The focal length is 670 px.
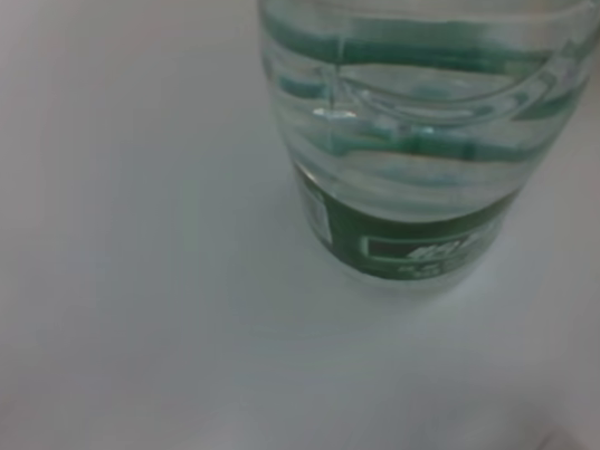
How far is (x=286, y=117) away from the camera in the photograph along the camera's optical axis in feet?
0.736

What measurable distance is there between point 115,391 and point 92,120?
96 mm

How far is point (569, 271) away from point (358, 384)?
7.4 centimetres

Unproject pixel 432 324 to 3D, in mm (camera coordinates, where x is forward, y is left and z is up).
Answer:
(209, -41, -31)

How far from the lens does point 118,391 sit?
212 millimetres

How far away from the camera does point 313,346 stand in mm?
211

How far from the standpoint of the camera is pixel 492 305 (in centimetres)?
20.9

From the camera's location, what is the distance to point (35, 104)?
0.249m

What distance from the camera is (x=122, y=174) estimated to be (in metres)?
0.237

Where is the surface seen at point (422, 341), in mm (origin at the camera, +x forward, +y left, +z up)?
(208, -38, -36)

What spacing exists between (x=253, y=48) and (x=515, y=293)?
0.125 meters

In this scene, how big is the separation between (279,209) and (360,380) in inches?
2.44

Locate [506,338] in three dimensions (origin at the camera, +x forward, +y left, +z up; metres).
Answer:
(0.205, -0.063, -0.035)

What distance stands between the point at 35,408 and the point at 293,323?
0.084 m

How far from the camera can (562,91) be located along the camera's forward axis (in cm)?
22.7

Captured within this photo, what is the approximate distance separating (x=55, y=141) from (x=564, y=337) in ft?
0.599

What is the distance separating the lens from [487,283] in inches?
8.33

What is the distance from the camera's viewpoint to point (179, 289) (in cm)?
22.1
